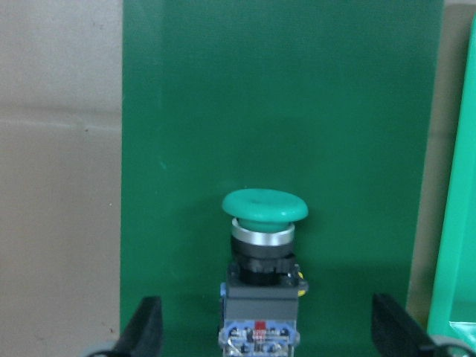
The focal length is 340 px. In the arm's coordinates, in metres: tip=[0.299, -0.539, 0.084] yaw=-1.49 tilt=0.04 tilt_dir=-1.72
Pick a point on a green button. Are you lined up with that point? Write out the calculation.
Green button: at (262, 210)
Spot straight below the gripper: (265, 305)
Gap right in the picture ≈ -0.002 m
Gap up in the picture ≈ 0.046 m
Picture right, in the arm's axes = (cos(yaw), sin(yaw)) = (cos(-1.49), sin(-1.49)) = (0.081, -0.997)
Picture up, in the arm's axes = (-sin(yaw), cos(yaw)) = (0.997, 0.081)
Move = gap right × picture right + gap up × picture up = -0.002 × (0.081, -0.997) + 0.046 × (0.997, 0.081) = (0.046, 0.006) m
New position = tip + move = (0.299, -0.539) + (0.046, 0.006) = (0.345, -0.533) m
Distance to move = √(0.046² + 0.006²) = 0.046 m
Lined up (within 0.02 m)? 0.046 ≥ 0.02, so no
